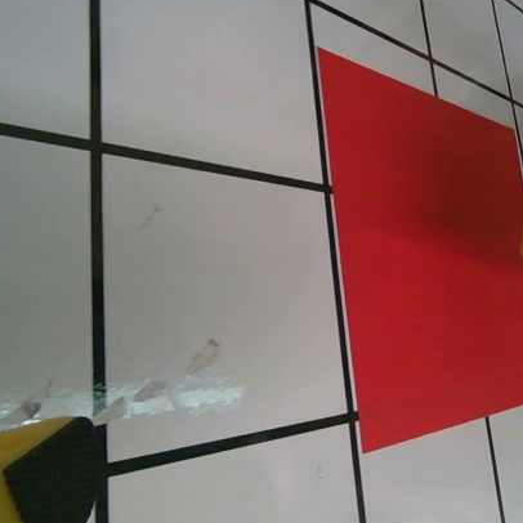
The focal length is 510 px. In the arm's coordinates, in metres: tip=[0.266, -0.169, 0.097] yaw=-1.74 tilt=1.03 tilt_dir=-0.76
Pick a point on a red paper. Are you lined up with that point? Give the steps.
Red paper: pixel (450, 330)
Spot straight below the gripper: (145, 437)
Gap right in the picture: about 0.157 m
Gap up in the picture: about 0.053 m
Picture right, in the arm's axes = (cos(yaw), sin(yaw)) = (cos(-1.74), sin(-1.74)) = (-0.168, -0.986)
Picture up, in the arm's axes = (-sin(yaw), cos(yaw)) = (0.986, -0.168)
Move = gap right * picture right + gap up * picture up = 0.157 * (-0.168, -0.986) + 0.053 * (0.986, -0.168) = (0.026, -0.164) m
Goal = tip + move = (0.266, -0.169) + (0.026, -0.164) = (0.292, -0.333) m
Distance to move = sqrt(0.026^2 + (-0.164)^2) = 0.166 m
Lined up (within 0.02 m)? 0.166 >= 0.02, so no
